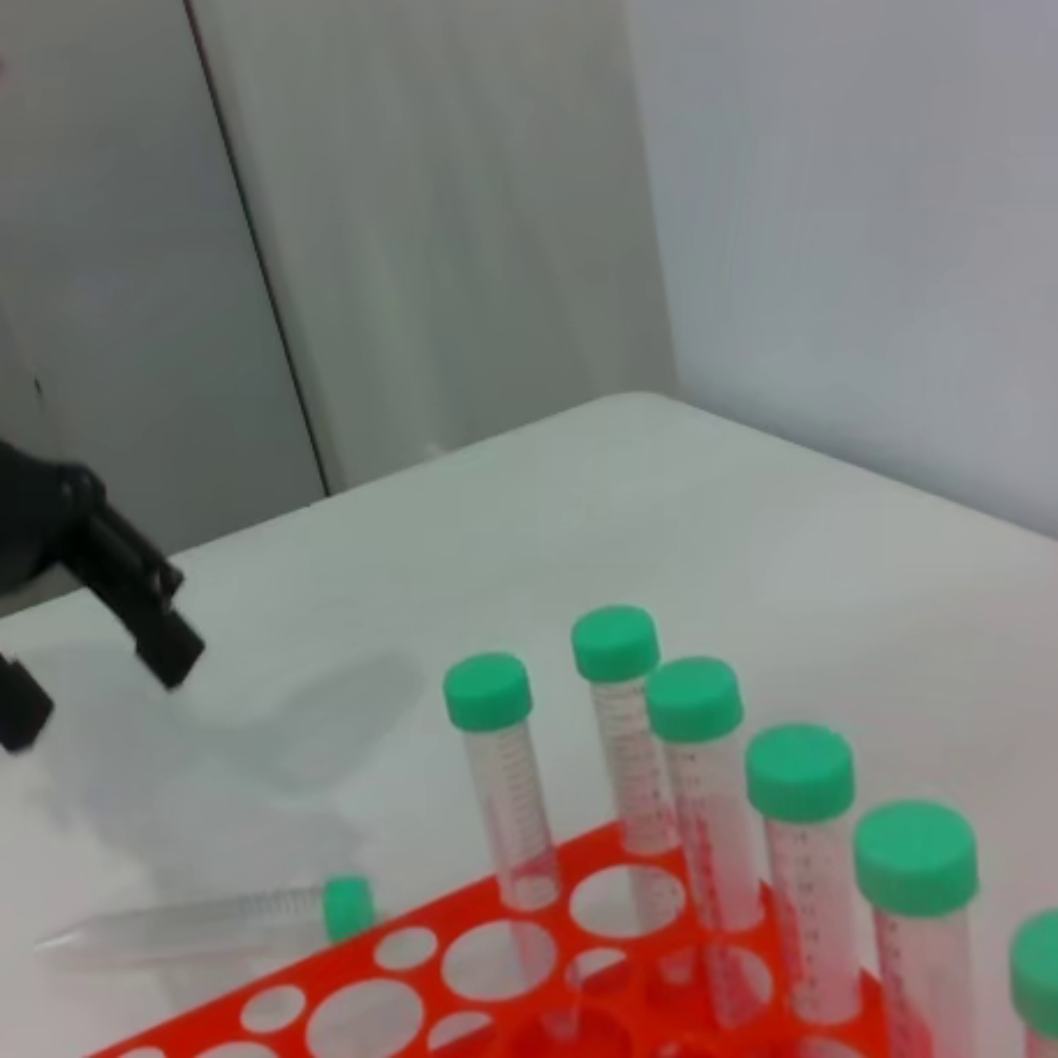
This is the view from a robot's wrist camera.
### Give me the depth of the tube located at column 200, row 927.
0.477 m

